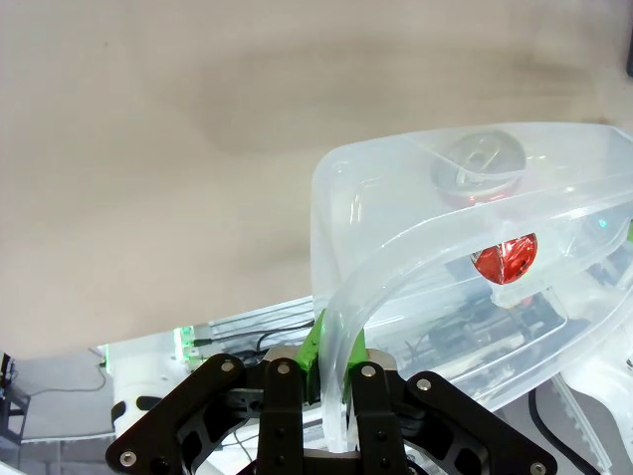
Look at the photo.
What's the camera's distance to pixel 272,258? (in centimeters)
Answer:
39.2
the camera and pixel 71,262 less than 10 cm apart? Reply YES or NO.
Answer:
NO
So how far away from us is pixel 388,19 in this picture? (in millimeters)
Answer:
253
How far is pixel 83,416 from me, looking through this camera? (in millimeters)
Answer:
2081
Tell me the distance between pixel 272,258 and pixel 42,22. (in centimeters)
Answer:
32.2
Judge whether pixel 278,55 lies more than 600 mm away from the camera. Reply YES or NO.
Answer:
NO
